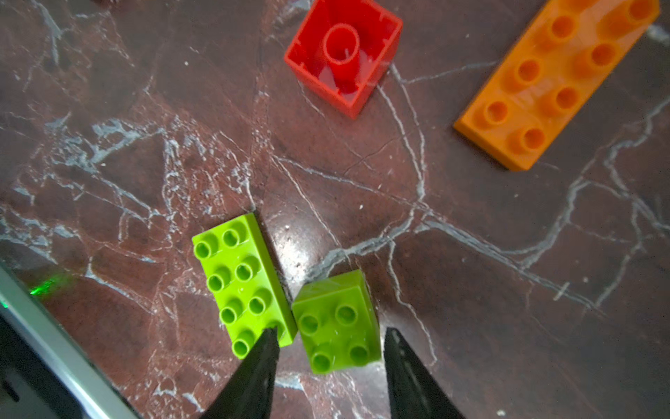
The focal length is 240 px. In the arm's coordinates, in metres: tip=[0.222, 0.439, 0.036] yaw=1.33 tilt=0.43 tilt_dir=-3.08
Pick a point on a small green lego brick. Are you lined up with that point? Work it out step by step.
Small green lego brick: at (337, 323)
Going straight down, the gripper lands at: (332, 334)
Offset right in the picture ≈ 0.002 m
Offset up in the picture ≈ 0.005 m
Picture right, in the arm's axes = (cos(yaw), sin(yaw)) = (cos(1.33), sin(1.33)) = (0.238, 0.971)
Picture up, in the arm's axes = (-sin(yaw), cos(yaw)) = (-0.971, 0.238)
Move = offset right × picture right + offset up × picture up = 0.002 × (0.238, 0.971) + 0.005 × (-0.971, 0.238) = (-0.004, 0.003) m
Goal = tip + move = (0.222, 0.439) + (-0.004, 0.003) = (0.218, 0.442) m
Distance to move = √((-0.004)² + 0.003²) = 0.005 m
Lined up (within 0.02 m)? 0.005 < 0.02, so yes
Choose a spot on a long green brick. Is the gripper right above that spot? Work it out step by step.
Long green brick: at (243, 279)
Going straight down, the gripper lands at: (332, 334)
Offset right in the picture ≈ -0.043 m
Offset up in the picture ≈ 0.017 m
Picture right, in the arm's axes = (cos(yaw), sin(yaw)) = (cos(1.33), sin(1.33)) = (0.238, 0.971)
Picture up, in the arm's axes = (-sin(yaw), cos(yaw)) = (-0.971, 0.238)
Move = offset right × picture right + offset up × picture up = -0.043 × (0.238, 0.971) + 0.017 × (-0.971, 0.238) = (-0.027, -0.038) m
Goal = tip + move = (0.222, 0.439) + (-0.027, -0.038) = (0.195, 0.401) m
Distance to move = √((-0.027)² + (-0.038)²) = 0.047 m
Lined up (within 0.02 m)? 0.047 ≥ 0.02, so no
